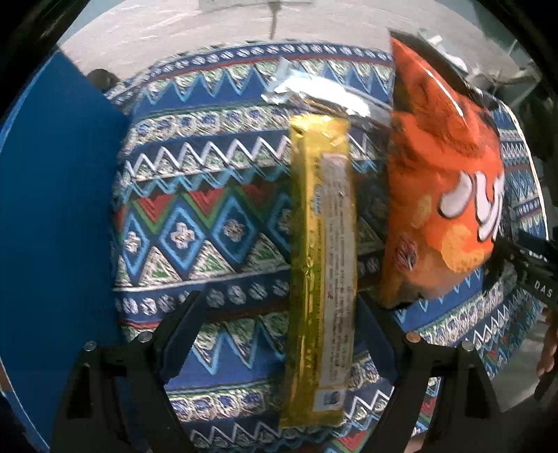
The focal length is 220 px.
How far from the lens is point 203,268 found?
0.125 metres

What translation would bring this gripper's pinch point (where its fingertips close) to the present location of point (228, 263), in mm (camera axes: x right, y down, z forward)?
(-30, -17, -1)

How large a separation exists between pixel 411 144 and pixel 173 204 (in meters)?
0.144

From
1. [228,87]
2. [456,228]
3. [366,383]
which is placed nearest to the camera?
[456,228]

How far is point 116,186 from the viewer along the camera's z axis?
5.09 inches

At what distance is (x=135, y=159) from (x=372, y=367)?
23.3 cm

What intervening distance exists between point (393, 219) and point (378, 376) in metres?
0.117

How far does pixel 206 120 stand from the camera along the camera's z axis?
5.50 inches

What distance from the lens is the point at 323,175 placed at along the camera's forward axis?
0.358ft

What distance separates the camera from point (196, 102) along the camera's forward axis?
0.140 meters

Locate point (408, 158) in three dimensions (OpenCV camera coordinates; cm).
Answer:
(7.0, -4.1, 9.4)

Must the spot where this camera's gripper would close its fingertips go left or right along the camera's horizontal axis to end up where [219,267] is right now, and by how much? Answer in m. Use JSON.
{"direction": "left", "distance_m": 0.036}

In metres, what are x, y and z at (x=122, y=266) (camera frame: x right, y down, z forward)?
(-0.106, 0.021, 0.118)

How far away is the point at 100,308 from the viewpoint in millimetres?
104

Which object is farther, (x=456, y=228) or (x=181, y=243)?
(x=181, y=243)

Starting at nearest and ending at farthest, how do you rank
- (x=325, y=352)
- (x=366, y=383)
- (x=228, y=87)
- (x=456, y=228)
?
(x=456, y=228) < (x=325, y=352) < (x=366, y=383) < (x=228, y=87)

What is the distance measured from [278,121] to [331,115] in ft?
0.143

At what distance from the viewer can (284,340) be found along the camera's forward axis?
12.7cm

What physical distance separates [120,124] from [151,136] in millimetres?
49

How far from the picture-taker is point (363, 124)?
14.7 centimetres

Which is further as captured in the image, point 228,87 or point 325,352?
point 228,87

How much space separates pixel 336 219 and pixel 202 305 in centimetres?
8.2

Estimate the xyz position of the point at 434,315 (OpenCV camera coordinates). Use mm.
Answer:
(133, 69, 137)

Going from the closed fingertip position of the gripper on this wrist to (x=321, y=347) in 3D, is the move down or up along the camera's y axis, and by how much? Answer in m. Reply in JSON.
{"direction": "down", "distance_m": 0.022}

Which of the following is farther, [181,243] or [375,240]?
[375,240]

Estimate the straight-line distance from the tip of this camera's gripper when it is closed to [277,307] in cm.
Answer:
1.1

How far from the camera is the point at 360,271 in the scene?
0.142 m
